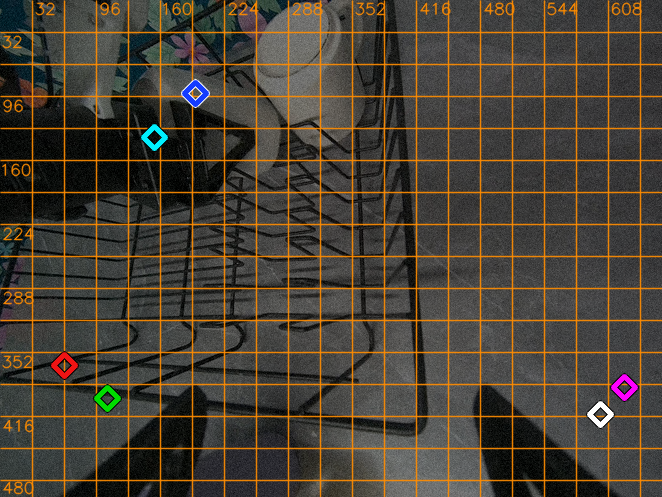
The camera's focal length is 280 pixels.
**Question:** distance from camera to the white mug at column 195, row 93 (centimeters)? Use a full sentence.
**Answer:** The white mug at column 195, row 93 appears at a camera distance of 20.6 cm.

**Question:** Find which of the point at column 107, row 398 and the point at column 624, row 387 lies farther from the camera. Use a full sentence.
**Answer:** For the point at column 107, row 398 versus the point at column 624, row 387, the deeper object is the point at column 107, row 398.

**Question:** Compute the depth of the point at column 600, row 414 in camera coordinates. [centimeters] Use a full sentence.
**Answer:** In this image, the depth of the point at column 600, row 414 is roughly 19.0 cm.

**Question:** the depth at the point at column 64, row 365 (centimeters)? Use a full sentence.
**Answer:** Along the camera's viewing axis, the point at column 64, row 365 is 43.8 cm out.

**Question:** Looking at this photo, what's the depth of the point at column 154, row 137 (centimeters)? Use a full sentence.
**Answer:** The range from the camera to the point at column 154, row 137 is 17.3 cm.

